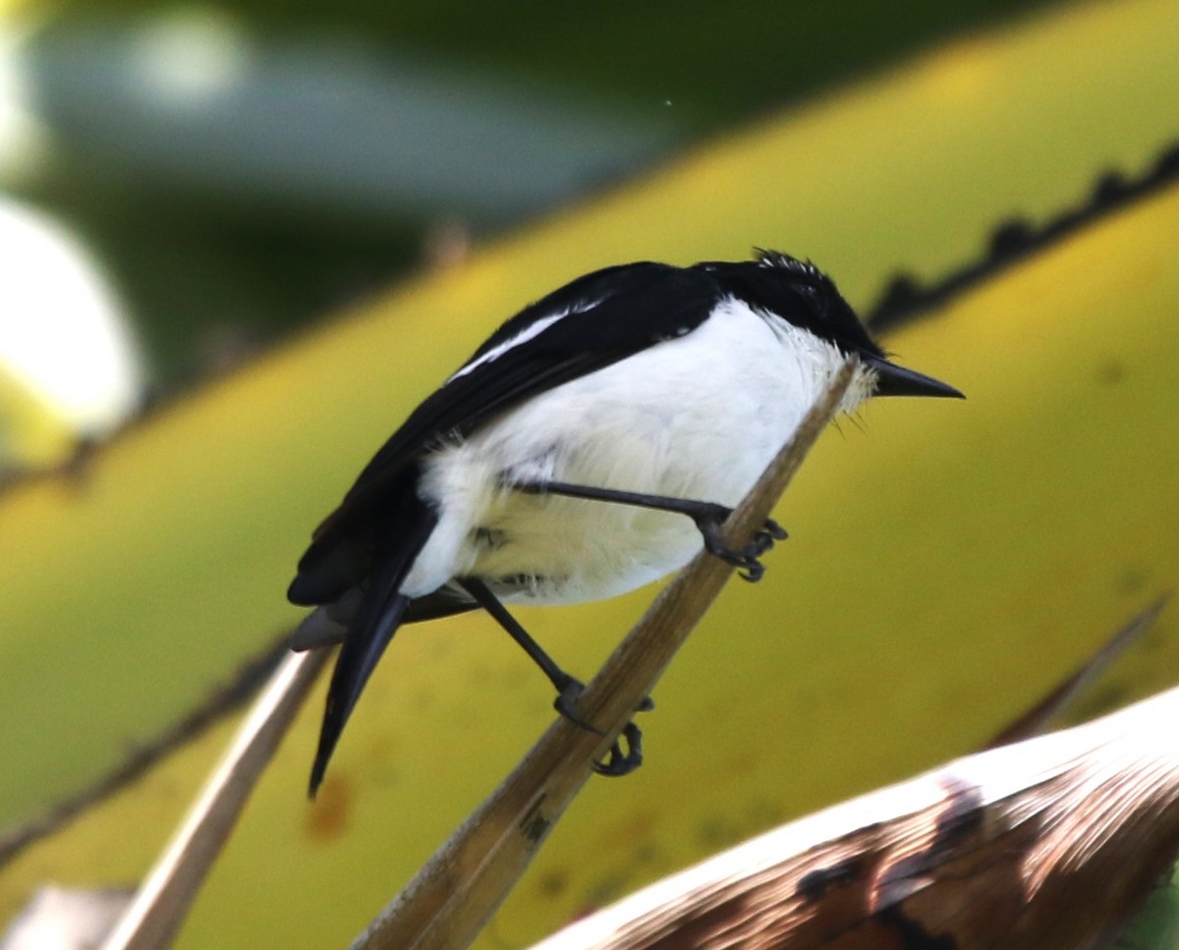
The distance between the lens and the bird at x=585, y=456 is 17in.
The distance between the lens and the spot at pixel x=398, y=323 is 18in.
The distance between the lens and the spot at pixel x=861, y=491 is 16in.
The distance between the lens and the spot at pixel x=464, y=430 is 17in.
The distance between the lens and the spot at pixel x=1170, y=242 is 16in.
